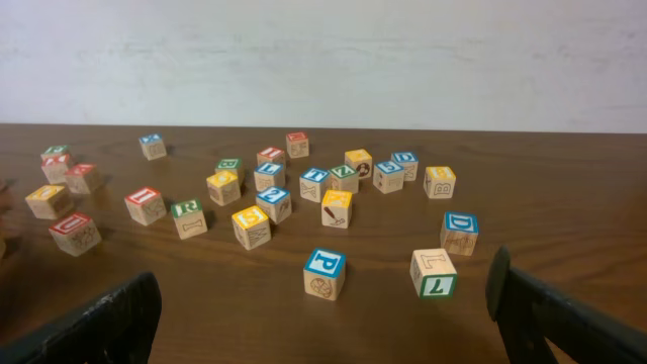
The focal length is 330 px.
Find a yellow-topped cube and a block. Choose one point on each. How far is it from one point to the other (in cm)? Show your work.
Yellow-topped cube: at (338, 198), depth ≈ 37.1 cm
Block: at (325, 271), depth ≈ 28.2 cm
Difference across the image ≈ 6.0 cm
Depth difference = 37.1 − 28.2 = 8.9 cm
Straight-line distance = √(difference across the image² + depth difference²) = √(6.0² + 8.9²) = 10.7 cm
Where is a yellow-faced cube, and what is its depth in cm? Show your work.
Position in the image: (250, 218)
Edge pixels: (245, 210), (259, 245)
Span in pixels = √((259 − 245)² + (245 − 210)²) = 38 px
True span ≈ 4.0 cm
Distance = focal length × true span ÷ span in pixels = 330 × 4.0 ÷ 38 = 34.7 cm
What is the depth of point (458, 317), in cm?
27.6
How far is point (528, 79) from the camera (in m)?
0.545
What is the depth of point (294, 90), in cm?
59.2
